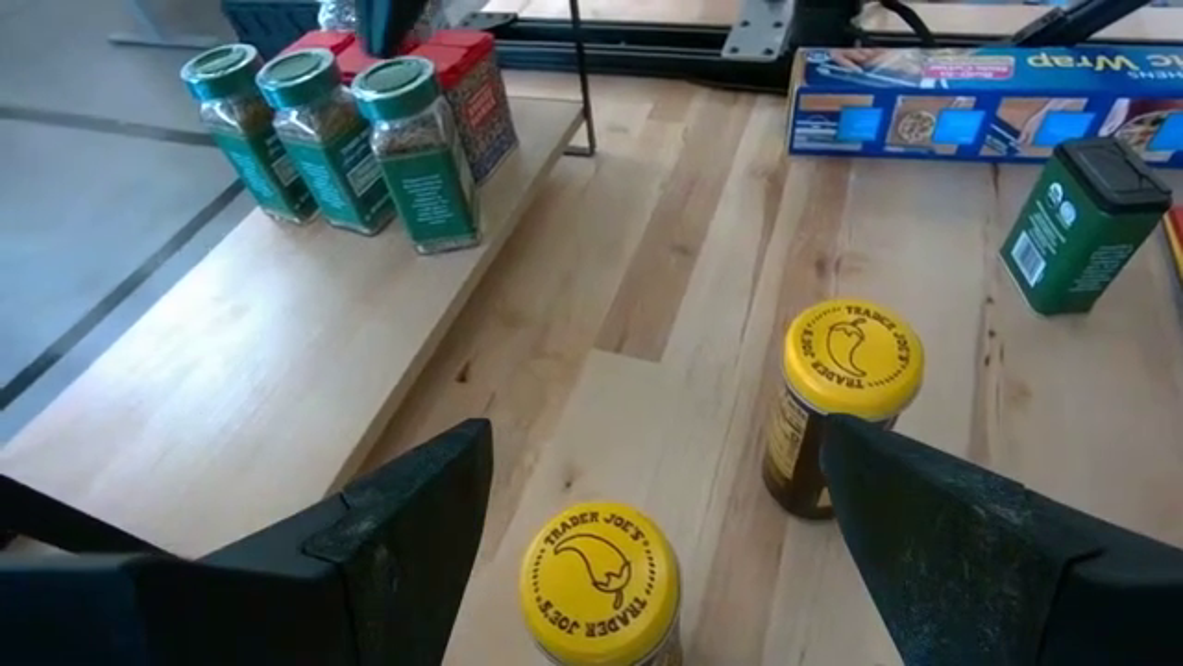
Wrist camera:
Can the hand, opened 5 inches, get around the green tin at x=1084, y=221? Return a boolean.
True
Tell me the distance between the camera and the yellow-lidded jar at x=601, y=568. Report lengths in inches. Answer in a sentence.
It's 7 inches away.
How far into the scene is the red tin at x=477, y=97, counting from the camera in inches? Tell me briefly.
Depth: 15 inches.
